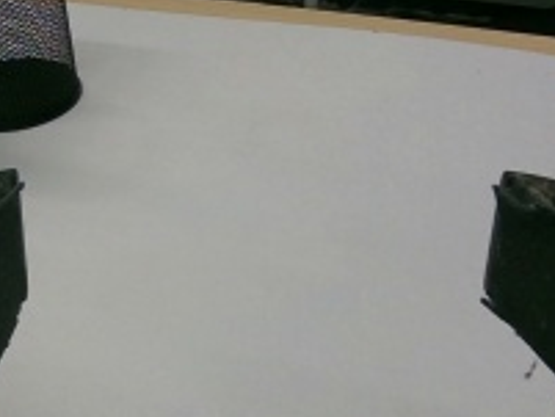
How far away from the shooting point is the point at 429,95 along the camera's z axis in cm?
37.8

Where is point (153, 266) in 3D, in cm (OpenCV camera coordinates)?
(-5.3, 2.4, 25.1)

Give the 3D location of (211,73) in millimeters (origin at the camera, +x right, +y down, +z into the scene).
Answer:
(-44, -89, 388)

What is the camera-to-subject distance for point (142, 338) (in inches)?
8.74

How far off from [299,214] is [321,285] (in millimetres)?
45

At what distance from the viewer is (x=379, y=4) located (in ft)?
5.96

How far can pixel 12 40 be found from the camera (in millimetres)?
293

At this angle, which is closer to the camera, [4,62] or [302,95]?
[4,62]

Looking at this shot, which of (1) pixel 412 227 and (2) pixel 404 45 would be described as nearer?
(1) pixel 412 227

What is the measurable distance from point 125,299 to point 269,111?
0.523 ft

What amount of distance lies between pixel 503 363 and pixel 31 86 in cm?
26.2

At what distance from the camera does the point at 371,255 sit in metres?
0.27

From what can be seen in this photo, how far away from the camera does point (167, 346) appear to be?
0.722ft

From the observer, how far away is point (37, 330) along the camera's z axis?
0.22 metres

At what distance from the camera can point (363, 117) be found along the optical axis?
35.5cm

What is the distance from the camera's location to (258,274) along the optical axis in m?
0.25

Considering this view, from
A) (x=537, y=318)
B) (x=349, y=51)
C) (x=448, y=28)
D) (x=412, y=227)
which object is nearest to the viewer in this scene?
(x=537, y=318)

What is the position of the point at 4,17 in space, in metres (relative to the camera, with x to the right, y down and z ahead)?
(-0.139, -0.097, 0.284)

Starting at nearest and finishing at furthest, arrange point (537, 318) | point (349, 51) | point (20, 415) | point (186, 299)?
point (537, 318), point (20, 415), point (186, 299), point (349, 51)

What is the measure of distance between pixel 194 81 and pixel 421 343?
0.22 m

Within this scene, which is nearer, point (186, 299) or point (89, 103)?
point (186, 299)

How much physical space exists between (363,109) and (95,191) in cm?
16.7

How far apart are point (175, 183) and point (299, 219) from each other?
0.211ft
